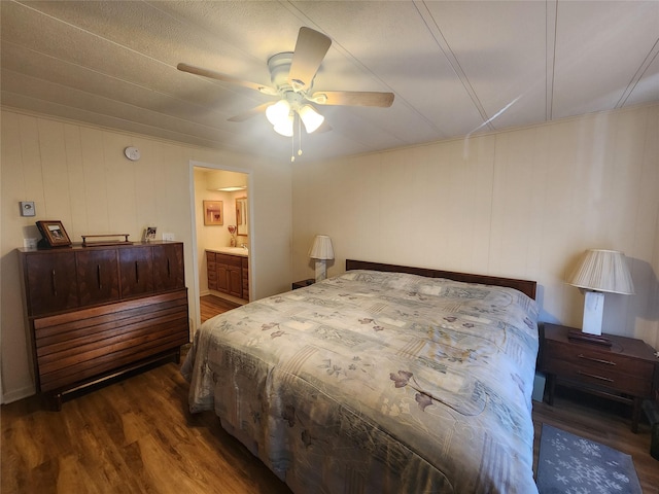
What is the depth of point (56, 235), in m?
2.22
